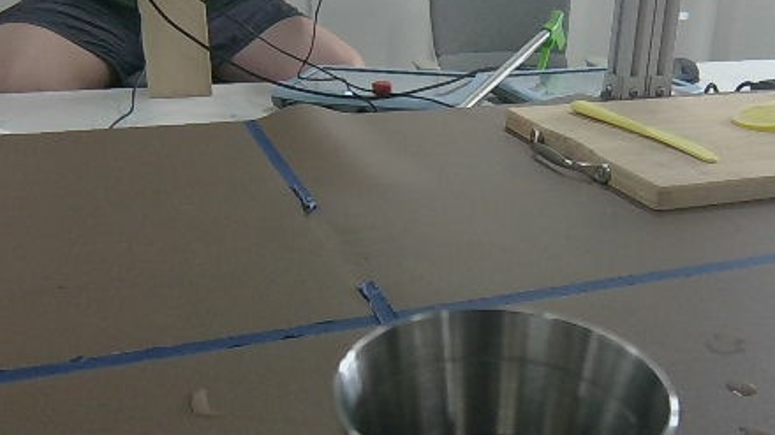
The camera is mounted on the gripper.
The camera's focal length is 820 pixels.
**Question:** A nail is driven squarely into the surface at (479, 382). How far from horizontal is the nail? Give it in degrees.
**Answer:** 14

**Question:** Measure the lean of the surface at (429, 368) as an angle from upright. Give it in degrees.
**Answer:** 14

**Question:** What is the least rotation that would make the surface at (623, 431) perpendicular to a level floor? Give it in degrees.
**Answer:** 15

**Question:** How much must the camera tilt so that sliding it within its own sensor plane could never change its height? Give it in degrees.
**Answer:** 69

